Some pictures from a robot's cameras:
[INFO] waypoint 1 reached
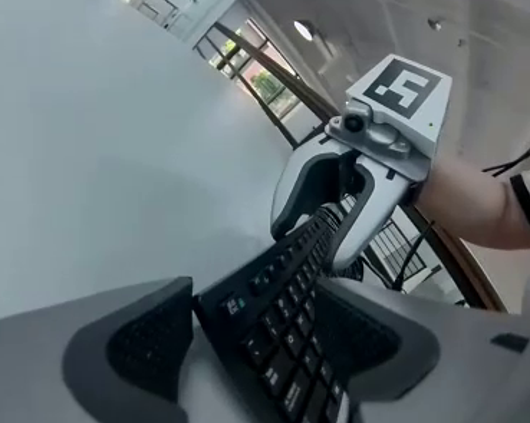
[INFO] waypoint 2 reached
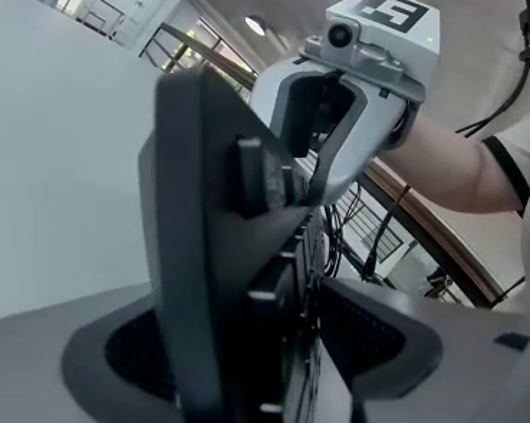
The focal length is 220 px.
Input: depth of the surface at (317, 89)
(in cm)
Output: Depth: 12.9 cm.
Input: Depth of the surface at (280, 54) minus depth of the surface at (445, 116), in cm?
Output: 145.7 cm, approximately.
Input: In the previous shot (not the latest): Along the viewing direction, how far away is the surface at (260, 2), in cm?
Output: Its depth is about 348.6 cm.
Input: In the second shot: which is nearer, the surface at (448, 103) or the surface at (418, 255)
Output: It looks like the surface at (448, 103) is nearer.
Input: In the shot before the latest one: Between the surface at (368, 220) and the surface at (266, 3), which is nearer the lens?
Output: Should be the surface at (368, 220).
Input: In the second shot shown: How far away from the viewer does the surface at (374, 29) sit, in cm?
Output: Somewhere near 10.3 cm.
